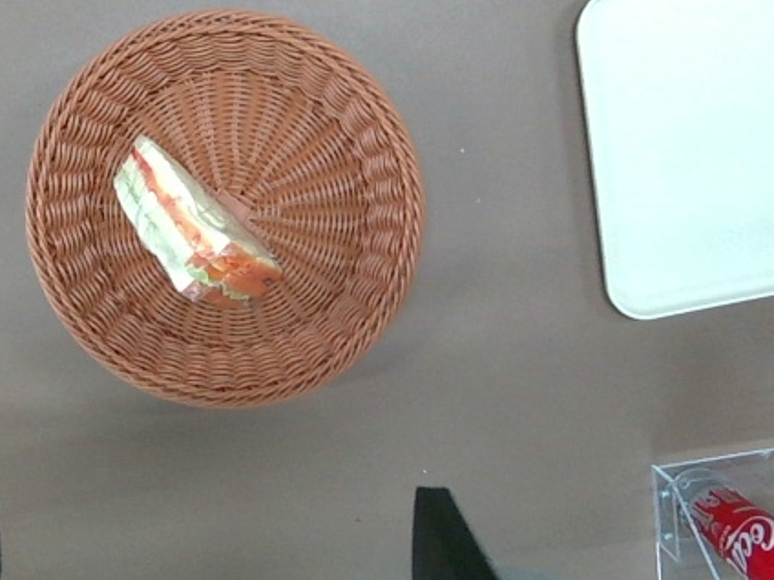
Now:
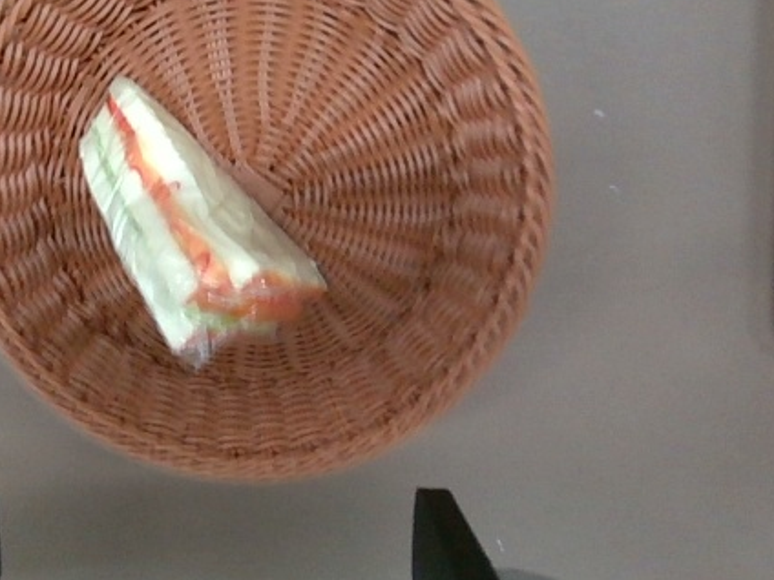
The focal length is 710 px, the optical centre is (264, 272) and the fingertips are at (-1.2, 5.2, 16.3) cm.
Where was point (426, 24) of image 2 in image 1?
[337, 96]
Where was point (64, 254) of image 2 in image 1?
[102, 257]
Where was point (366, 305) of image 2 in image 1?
[311, 287]
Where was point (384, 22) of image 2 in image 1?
[312, 96]
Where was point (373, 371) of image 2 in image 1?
[318, 333]
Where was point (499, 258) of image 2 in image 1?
[394, 246]
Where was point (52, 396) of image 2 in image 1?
[94, 351]
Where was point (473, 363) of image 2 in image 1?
[380, 317]
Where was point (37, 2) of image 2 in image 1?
[89, 89]
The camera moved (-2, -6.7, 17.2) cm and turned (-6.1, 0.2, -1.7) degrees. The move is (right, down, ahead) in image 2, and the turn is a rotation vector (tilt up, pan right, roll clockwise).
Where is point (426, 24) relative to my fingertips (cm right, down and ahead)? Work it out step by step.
Same point in image 1: (337, 96)
Lens distortion: small
Without the rotation = (337, 96) rotated by (6.1, -0.2, 1.7) degrees = (343, 16)
Parallax in x = 343 - 426 = -83 px
Pixels from centre = 343 - 264 = 79 px
Depth = (focal length * move right - pixels from centre * move ahead) / parallax = (710 * (-2) - 79 * 17.2) / (-83) = (-1420 - 1358.8) / (-83) = -2778.8 / (-83) = 33.5 cm
Right of the camera = (x - centre x) * depth / focal length = (426 - 264) * 33.5 / 710 = 7.6 cm
Down from the camera = (y - centre y) * depth / focal length = (24 - 272) * 33.5 / 710 = -11.7 cm
Offset = (right, down, depth) - fingertips = (7.6, -11.7, 33.5) - (-1.2, 5.2, 16.3) = (8.8, -16.9, 17.2) cm
Between the fingers? no
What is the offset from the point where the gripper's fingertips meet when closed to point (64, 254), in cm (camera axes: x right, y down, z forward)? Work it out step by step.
Same point in image 1: (102, 257)
Lens distortion: small
Without the rotation = (102, 257) rotated by (6.1, -0.2, 1.7) degrees = (100, 176)
Parallax in y = 176 - 254 = -78 px
Pixels from centre = 176 - 272 = -96 px
Depth = (focal length * move down - pixels from centre * move ahead) / parallax = (710 * (-6.7) - (-96) * 17.2) / (-78) = (-4757 - (-1651.2)) / (-78) = -3105.8 / (-78) = 39.8 cm
Right of the camera = (x - centre x) * depth / focal length = (64 - 264) * 39.8 / 710 = -11.2 cm
Down from the camera = (y - centre y) * depth / focal length = (254 - 272) * 39.8 / 710 = -1.0 cm
Offset = (right, down, depth) - fingertips = (-11.2, -1.0, 39.8) - (-1.2, 5.2, 16.3) = (-10.0, -6.2, 23.5) cm
Between the fingers? no
